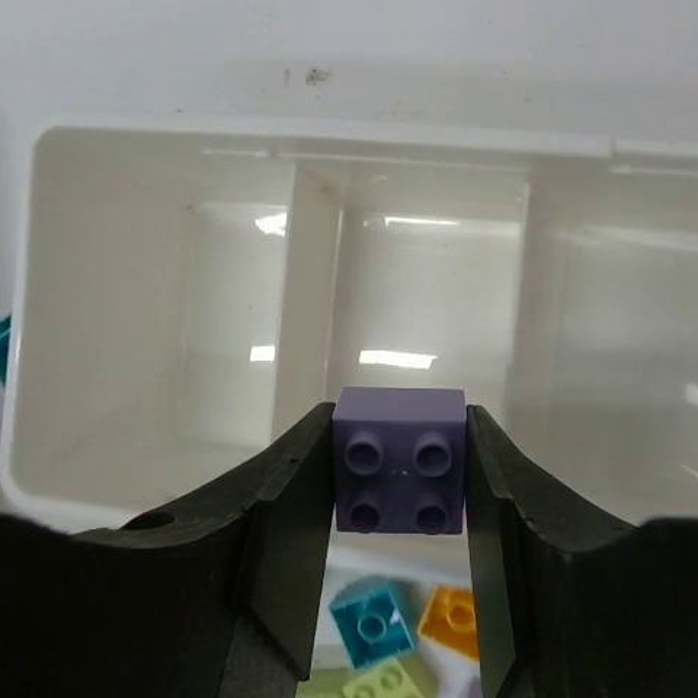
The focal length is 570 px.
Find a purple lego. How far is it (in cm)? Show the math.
Pixel: (399, 463)
Opposite edges: (399, 388), (399, 534)
Apparent span = 534 − 388 = 146 px
Physical span ≈ 3.5 cm
Depth = focal length × physical span ÷ apparent span = 570 × 3.5 ÷ 146 = 13.7 cm
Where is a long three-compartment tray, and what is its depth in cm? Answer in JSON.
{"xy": [165, 159], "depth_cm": 21.7}
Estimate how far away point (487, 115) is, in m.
0.267
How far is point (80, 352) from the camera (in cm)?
22.4
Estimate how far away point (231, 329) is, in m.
0.284
